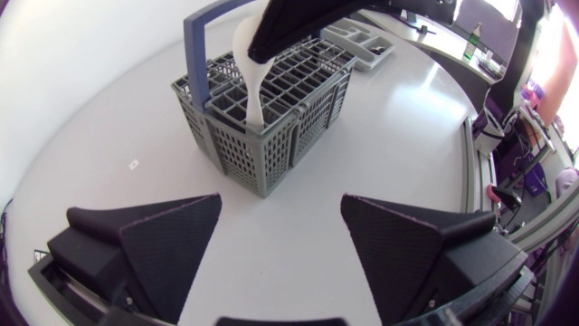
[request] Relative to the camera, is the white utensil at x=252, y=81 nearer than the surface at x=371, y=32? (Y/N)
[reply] Y
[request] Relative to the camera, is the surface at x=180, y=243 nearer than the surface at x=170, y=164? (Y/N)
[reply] Y
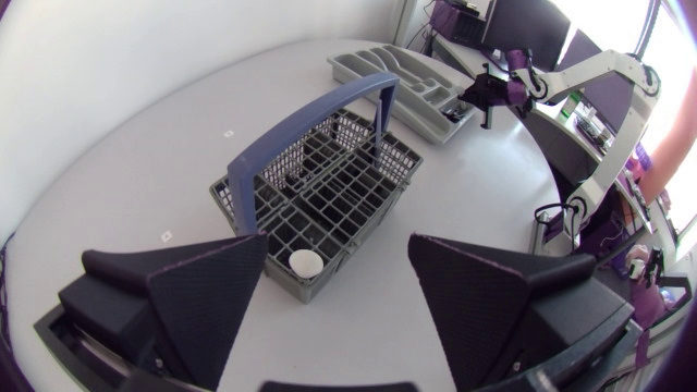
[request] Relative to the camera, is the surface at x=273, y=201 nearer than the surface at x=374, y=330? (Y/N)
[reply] Y
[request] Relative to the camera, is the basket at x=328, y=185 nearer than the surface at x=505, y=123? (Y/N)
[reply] Y
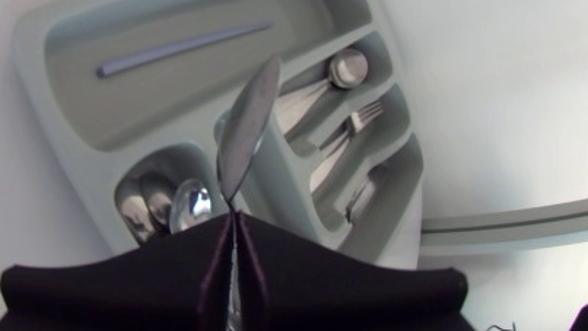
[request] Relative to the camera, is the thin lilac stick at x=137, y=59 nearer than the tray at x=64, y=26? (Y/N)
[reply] N
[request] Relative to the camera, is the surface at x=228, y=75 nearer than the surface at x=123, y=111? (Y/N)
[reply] N
